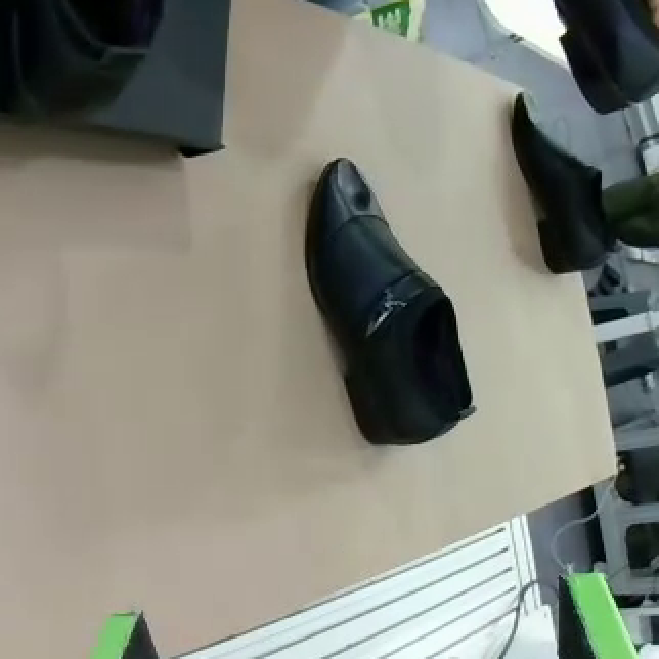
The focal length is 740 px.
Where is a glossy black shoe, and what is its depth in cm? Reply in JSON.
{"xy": [391, 318], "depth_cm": 61.9}
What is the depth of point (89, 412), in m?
0.492
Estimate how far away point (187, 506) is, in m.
0.537
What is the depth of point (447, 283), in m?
0.808
